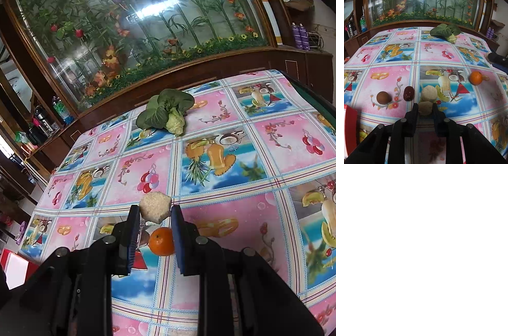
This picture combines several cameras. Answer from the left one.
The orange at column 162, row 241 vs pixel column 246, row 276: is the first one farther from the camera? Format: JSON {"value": true}
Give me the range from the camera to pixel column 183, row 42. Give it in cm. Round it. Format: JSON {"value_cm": 87}
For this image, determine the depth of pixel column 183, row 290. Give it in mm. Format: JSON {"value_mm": 128}
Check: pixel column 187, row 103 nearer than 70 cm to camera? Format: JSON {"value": true}
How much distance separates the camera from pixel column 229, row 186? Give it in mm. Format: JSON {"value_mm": 196}
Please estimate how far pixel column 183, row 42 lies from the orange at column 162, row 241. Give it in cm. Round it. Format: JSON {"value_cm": 122}
